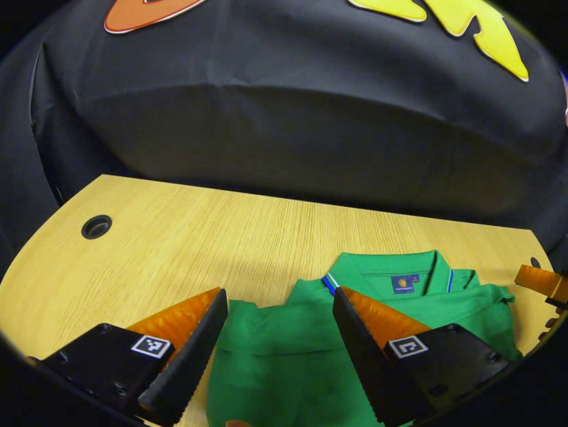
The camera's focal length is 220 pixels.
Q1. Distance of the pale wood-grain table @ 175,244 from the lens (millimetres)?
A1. Around 238 mm

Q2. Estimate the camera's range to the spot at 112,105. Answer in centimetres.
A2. Around 25.0 cm

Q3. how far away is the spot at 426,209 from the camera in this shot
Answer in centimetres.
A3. Around 33.6 cm

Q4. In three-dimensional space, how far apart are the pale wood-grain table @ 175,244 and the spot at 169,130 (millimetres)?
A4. Around 200 mm

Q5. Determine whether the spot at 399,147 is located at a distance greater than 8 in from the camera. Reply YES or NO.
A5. YES

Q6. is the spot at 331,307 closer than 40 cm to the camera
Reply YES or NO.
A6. YES

